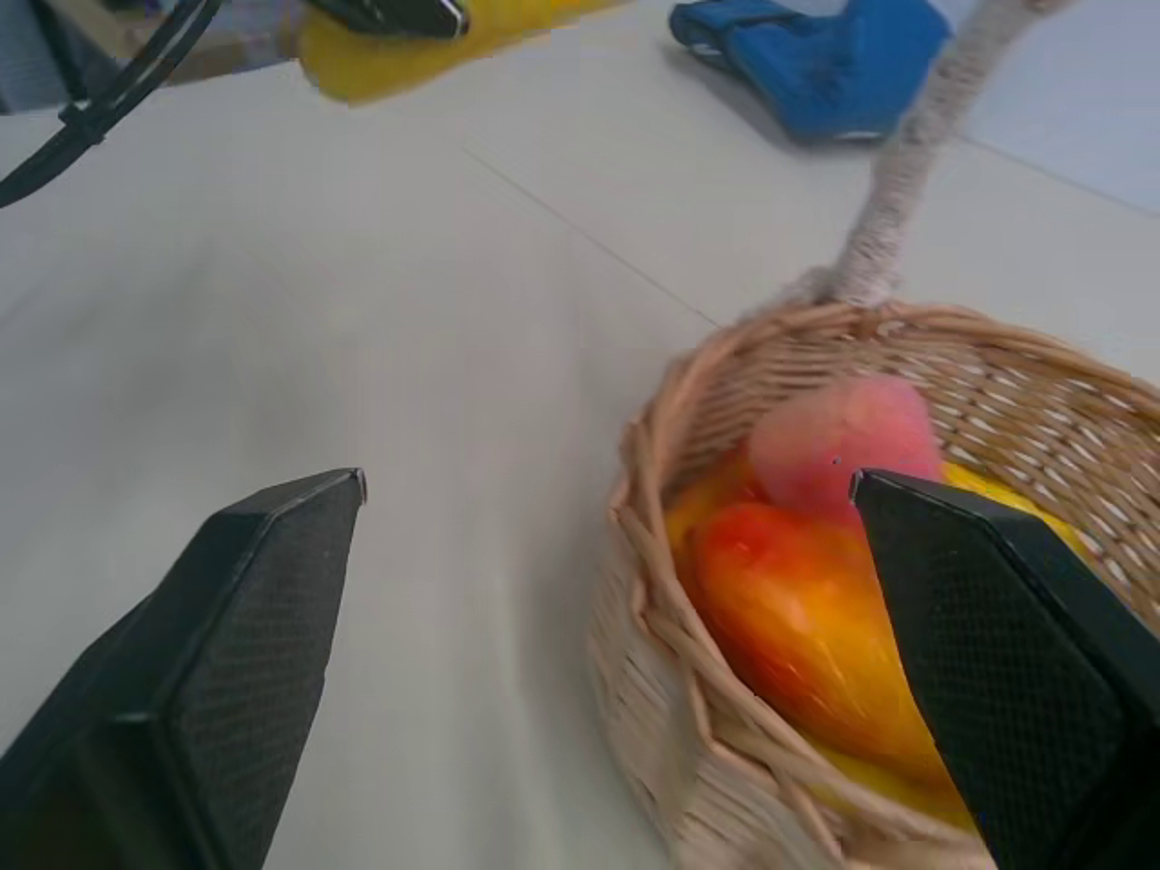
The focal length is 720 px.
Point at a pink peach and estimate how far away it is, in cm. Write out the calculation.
Pixel: (843, 444)
Edge pixels: (758, 483), (929, 413)
Apparent size = √((929 - 758)² + (483 - 413)²) = 185 px
Actual size ≈ 5.8 cm
Depth = focal length · actual size / apparent size = 720 · 5.8 / 185 = 22.6 cm
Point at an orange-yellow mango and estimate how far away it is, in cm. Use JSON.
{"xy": [798, 618], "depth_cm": 19.1}
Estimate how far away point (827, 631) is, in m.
0.19
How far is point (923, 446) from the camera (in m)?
0.22
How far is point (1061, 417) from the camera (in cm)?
26.8
